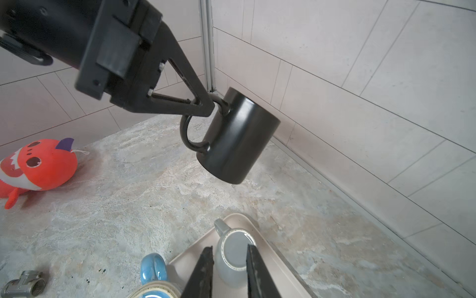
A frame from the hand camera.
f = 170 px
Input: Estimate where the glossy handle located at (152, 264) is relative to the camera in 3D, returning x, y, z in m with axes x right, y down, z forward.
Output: (-0.109, 0.138, 0.238)
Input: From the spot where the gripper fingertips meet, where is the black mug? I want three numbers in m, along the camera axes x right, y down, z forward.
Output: (0.017, -0.088, 0.098)
